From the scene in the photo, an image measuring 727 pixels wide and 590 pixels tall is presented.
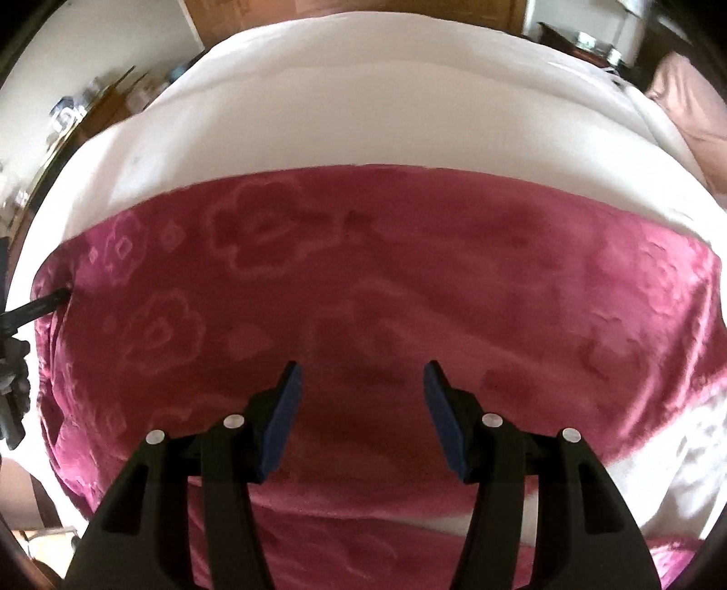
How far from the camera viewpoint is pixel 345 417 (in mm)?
143

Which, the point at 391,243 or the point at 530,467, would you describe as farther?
the point at 391,243

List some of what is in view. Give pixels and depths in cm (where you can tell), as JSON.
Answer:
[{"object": "pink pillow", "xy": [690, 105]}, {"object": "pants", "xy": [363, 282], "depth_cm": 16.9}, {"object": "white bed cover", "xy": [363, 105], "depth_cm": 21.1}]

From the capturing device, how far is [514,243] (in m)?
0.167

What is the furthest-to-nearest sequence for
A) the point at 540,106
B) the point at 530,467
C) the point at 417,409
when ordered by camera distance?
the point at 540,106 → the point at 417,409 → the point at 530,467

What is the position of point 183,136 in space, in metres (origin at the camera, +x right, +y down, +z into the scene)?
(-0.202, -0.187, 0.233)

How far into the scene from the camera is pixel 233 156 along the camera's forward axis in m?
0.212

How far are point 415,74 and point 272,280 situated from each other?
251mm

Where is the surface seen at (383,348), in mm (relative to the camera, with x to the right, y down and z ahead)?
(13, 28, 157)

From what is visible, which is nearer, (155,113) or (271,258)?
(271,258)

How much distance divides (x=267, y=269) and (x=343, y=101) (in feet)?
0.576

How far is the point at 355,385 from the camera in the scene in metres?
0.150

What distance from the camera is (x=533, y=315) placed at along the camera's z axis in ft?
0.510

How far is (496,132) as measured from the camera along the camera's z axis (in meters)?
0.195

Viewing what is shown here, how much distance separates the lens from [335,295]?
0.168m

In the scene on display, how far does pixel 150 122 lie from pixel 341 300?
0.395 metres

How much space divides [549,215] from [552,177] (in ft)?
0.169

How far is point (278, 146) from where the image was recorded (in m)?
0.208
